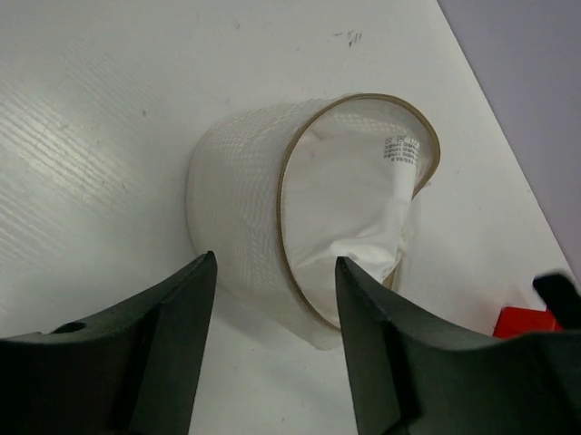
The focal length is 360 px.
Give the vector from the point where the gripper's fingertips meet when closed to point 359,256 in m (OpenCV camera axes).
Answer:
(0.047, 0.004, 0.060)

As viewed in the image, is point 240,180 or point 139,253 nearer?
point 240,180

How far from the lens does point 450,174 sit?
1.625ft

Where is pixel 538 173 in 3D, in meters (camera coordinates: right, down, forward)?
(0.440, -0.082, 0.620)

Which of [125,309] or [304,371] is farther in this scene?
[304,371]

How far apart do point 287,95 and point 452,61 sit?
11.95 inches

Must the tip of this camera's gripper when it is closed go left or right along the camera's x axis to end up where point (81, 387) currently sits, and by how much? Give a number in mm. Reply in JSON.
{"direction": "left", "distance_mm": 28}

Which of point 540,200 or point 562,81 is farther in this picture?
point 540,200

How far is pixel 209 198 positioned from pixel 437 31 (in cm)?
42.7

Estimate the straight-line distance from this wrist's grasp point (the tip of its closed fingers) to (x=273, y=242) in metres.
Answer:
0.024

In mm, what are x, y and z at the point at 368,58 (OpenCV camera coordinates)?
(89, -182, 398)

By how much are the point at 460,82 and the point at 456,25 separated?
7.6cm

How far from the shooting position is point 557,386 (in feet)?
0.104

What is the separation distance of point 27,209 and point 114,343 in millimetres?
205

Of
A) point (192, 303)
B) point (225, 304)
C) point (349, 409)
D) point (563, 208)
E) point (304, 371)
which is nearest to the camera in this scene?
point (192, 303)

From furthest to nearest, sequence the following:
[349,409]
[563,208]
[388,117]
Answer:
[563,208] → [349,409] → [388,117]

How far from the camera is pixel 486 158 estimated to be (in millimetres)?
553

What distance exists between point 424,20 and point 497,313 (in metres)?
0.459

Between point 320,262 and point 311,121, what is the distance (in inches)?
3.28

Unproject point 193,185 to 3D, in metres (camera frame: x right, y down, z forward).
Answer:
(-0.070, -0.025, 0.260)

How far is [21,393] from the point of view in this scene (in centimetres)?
4.8

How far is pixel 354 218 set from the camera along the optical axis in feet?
0.710

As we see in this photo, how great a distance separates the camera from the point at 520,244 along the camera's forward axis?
624 mm

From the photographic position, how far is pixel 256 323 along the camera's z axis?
31.5cm

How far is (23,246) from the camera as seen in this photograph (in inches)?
8.63

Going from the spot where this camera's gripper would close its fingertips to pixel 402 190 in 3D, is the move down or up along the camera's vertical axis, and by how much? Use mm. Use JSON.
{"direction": "up", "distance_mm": 35}

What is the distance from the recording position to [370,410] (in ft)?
0.285
